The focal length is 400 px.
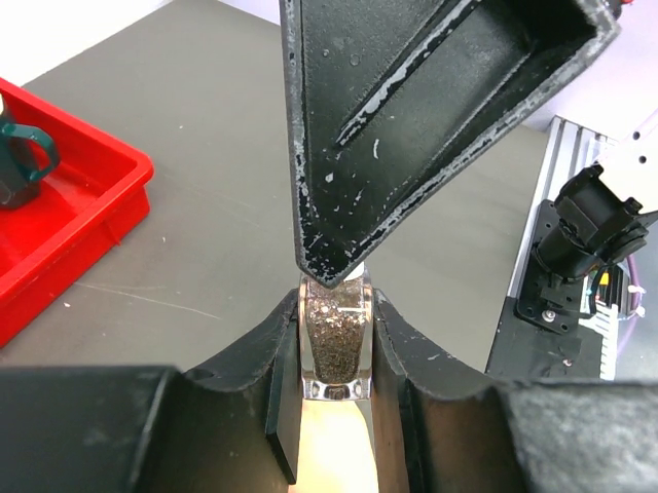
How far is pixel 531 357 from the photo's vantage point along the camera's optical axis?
0.423 meters

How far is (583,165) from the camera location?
2.021ft

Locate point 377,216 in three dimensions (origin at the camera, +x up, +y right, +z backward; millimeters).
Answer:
(7, 10, -96)

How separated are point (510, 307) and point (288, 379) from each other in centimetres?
42.8

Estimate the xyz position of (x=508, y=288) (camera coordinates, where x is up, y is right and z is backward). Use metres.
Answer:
(-0.049, 0.206, -0.475)

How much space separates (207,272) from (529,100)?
0.401m

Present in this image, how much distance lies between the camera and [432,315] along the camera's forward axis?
441mm

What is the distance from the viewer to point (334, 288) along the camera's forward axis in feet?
0.341

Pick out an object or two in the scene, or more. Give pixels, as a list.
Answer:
- upright clear bottle (337, 340)

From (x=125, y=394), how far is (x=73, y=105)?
0.654 m

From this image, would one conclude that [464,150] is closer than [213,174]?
Yes

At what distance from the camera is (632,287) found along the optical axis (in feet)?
1.608

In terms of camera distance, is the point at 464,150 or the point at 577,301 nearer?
the point at 464,150

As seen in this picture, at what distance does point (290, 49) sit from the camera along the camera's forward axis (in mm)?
79

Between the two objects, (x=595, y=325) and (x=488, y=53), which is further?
(x=595, y=325)

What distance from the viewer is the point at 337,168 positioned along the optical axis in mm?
92

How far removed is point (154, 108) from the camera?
0.565 m

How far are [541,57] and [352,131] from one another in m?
0.041
